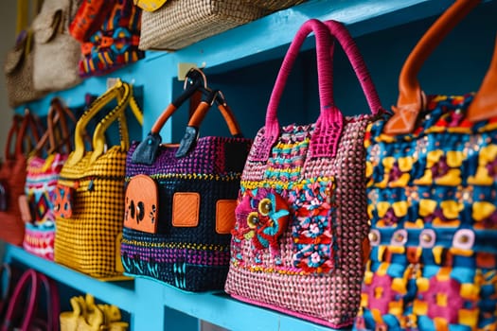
Camera distance of the woven handbag located at column 305, row 199? Answer in a sentence.
The depth of the woven handbag located at column 305, row 199 is 4.8 ft.
Distance, the pink braided handle located at column 356, row 64 to the surface at column 466, row 210? Answer in a sentence.
Between the pink braided handle located at column 356, row 64 and the surface at column 466, row 210, the distance is 1.2 ft.
Compute the depth of the multicolored woven bag located at column 184, row 203 in camera coordinates. Answer in a sentence.
The distance between the lens and the multicolored woven bag located at column 184, row 203 is 5.6 ft.
how far away is the checkered pattern bag located at column 95, row 195 from the multicolored woven bag located at column 184, row 203
Answer in a sentence.
The distance of the multicolored woven bag located at column 184, row 203 from the checkered pattern bag located at column 95, row 195 is about 1.3 ft.
When you look at this photo, can you tell me which of the two, the orange leather patch located at column 142, row 204 or the pink braided handle located at column 356, row 64, is positioned farther away from the camera that took it? Answer in a sentence.
Between the orange leather patch located at column 142, row 204 and the pink braided handle located at column 356, row 64, the object deeper in the scene is the orange leather patch.
What's the distance to the checkered pattern bag located at column 95, row 195 from the camera position? Answer in a sentence.
The checkered pattern bag located at column 95, row 195 is at a depth of 6.7 ft.
how much deeper in the frame is the surface at column 333, row 7 than the surface at column 466, row 210
Answer in a sentence.
From the camera, the surface at column 333, row 7 is more distant than the surface at column 466, row 210 by 1.1 ft.
